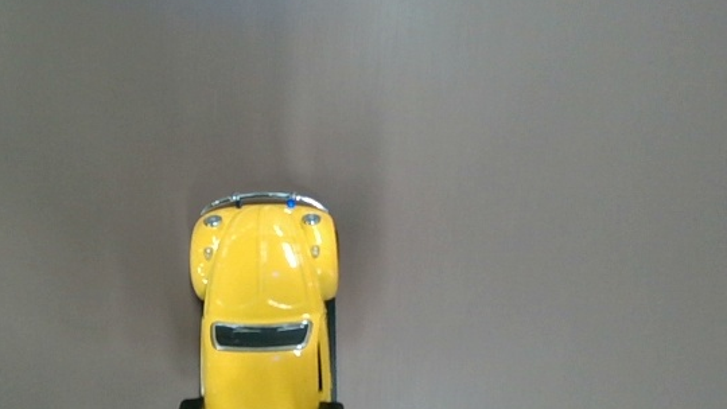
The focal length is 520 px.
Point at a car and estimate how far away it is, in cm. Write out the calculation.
Position in the image: (264, 246)
Edge pixels: (201, 355), (334, 355)
Size in pixels = 334 - 201 = 133 px
True size: about 4.0 cm
Distance = focal length * true size / size in pixels = 520 * 4.0 / 133 = 15.6 cm
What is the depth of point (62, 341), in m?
0.180
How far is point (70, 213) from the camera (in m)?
0.175
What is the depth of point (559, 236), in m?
0.179
